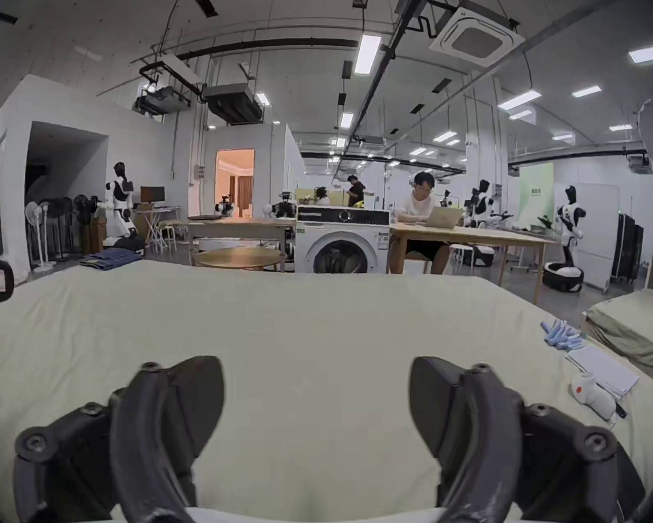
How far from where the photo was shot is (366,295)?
2.533 ft

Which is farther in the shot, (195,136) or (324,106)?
(324,106)

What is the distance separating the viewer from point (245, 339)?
1.522 ft

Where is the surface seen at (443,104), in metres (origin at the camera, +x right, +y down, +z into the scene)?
(3.521, -4.571, 5.470)

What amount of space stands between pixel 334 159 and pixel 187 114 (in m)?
5.102

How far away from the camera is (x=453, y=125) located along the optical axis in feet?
21.278

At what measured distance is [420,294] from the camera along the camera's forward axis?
79.5cm

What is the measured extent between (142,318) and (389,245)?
1.358m

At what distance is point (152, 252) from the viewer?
11.645 ft

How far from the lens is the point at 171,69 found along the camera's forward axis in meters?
2.814

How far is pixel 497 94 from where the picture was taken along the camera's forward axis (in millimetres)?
4628

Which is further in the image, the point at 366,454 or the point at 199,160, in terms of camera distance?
the point at 199,160

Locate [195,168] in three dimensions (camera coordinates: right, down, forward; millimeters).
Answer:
(-3451, -2442, 5328)

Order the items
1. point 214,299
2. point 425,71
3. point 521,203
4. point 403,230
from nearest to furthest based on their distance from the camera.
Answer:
1. point 214,299
2. point 403,230
3. point 521,203
4. point 425,71

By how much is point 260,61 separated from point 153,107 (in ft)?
10.628

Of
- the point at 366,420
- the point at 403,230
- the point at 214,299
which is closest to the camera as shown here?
the point at 366,420

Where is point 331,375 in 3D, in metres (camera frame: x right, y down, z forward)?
(0.010, 0.195, 0.379)

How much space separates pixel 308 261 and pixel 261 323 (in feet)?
3.139

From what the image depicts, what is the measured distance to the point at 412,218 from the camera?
202.3 cm

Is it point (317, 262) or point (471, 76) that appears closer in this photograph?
point (317, 262)

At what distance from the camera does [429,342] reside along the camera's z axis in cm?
48.6

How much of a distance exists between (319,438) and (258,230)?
56.26 inches

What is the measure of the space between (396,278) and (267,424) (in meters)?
0.821
